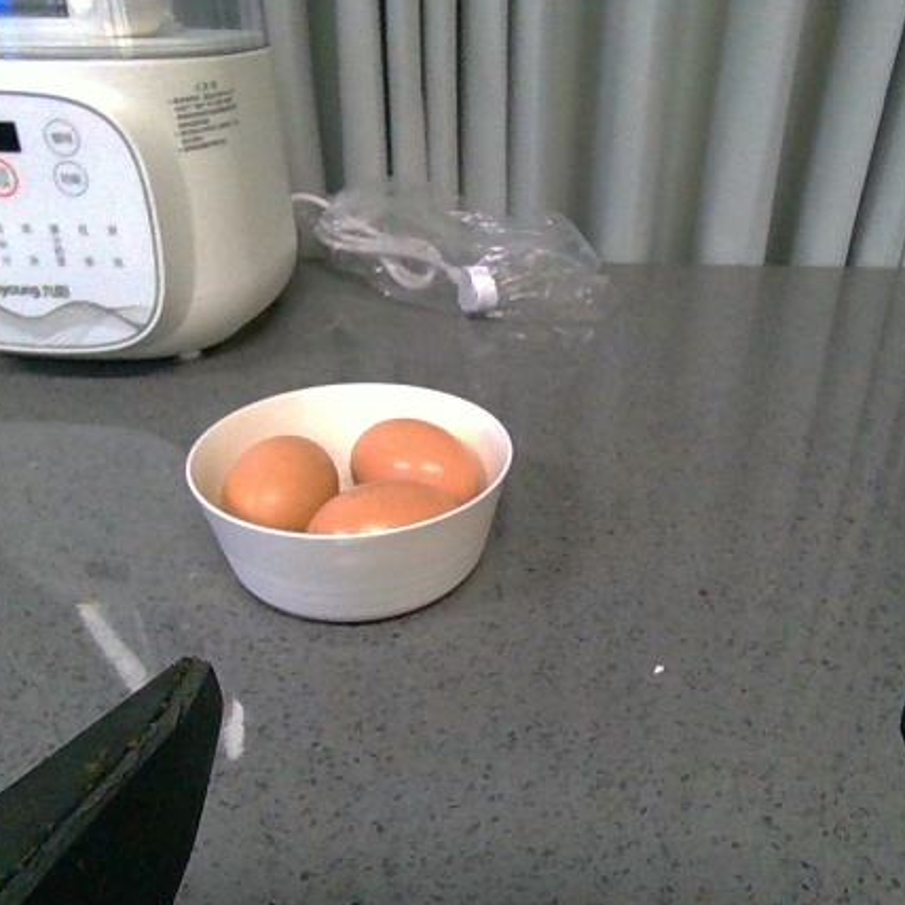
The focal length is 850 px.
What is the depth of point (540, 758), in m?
0.247
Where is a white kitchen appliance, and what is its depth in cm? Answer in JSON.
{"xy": [77, 153], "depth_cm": 40.7}
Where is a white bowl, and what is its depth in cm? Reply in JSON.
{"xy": [390, 571], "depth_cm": 27.8}
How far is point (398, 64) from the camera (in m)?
0.633
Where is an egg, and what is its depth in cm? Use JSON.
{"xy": [400, 449], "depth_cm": 32.7}
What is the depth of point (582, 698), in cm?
26.8
